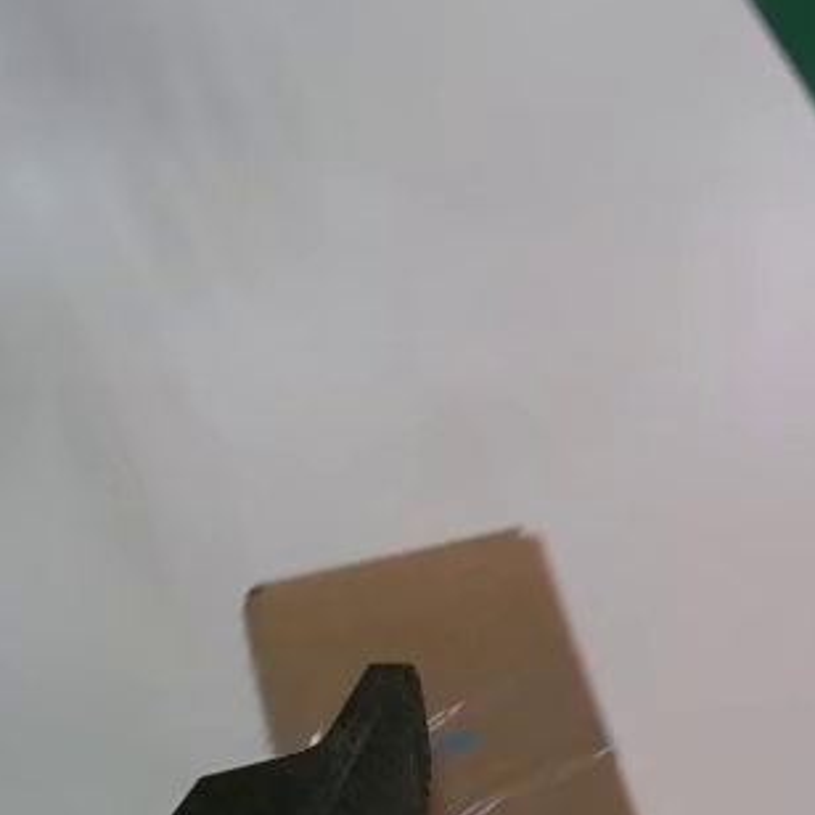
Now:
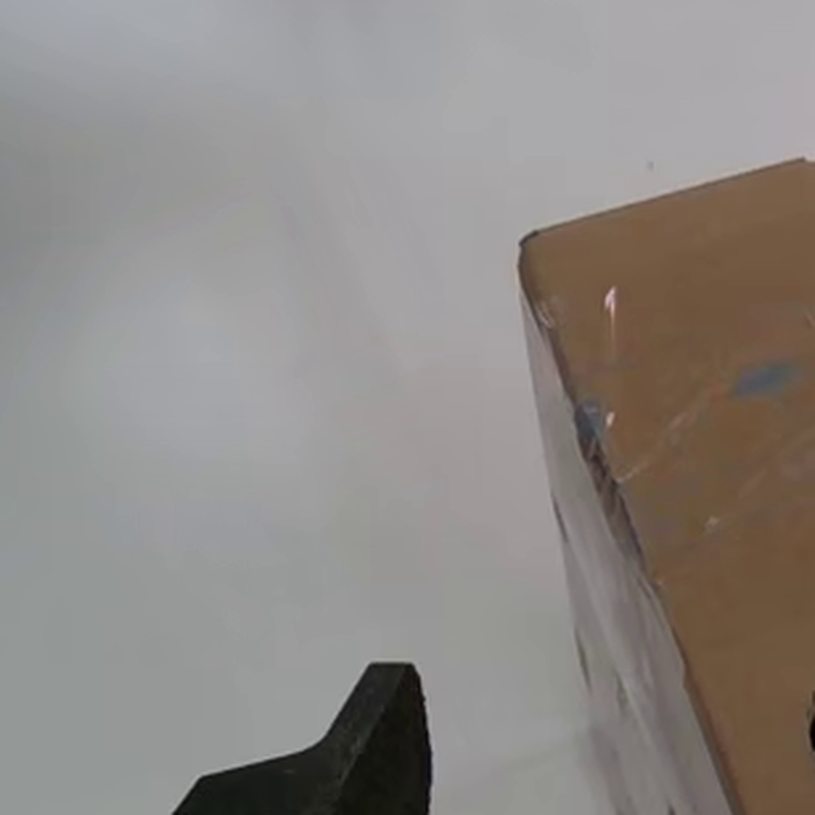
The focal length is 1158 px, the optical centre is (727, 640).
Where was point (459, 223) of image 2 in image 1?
[259, 440]
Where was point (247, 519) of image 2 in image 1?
[7, 736]
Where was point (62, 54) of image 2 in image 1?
out of view
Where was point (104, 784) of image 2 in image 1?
out of view
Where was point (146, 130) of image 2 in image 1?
out of view
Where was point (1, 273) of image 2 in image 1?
out of view
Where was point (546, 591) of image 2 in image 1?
out of view
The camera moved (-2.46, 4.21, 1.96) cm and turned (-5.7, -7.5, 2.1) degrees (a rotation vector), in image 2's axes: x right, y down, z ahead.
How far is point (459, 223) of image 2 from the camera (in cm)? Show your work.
Match in image 1: (259, 440)
Lens distortion: small
Without the rotation = (259, 440) rotated by (5.7, 7.5, -2.1) degrees = (411, 345)
Parallax in y = 345 - 223 = 122 px
Pixels from centre = 345 - 640 = -295 px
Depth = (focal length · move down - pixels from centre · move ahead) / parallax = (1158 · 4.21 - (-295) · 1.96) / 122 = (4875.18 - (-578.2)) / 122 = 5453.38 / 122 = 44.7 cm
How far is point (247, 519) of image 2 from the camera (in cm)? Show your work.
Match in image 1: (7, 736)
Lens distortion: small
Without the rotation = (7, 736) rotated by (5.7, 7.5, -2.1) degrees = (206, 640)
Parallax in y = 640 - 519 = 121 px
Pixels from centre = 640 - 640 = 0 px
Depth = (focal length · move down - pixels from centre · move ahead) / parallax = (1158 · 4.21 - 0 · 1.96) / 121 = (4875.18 - 0) / 121 = 4875.18 / 121 = 40.3 cm
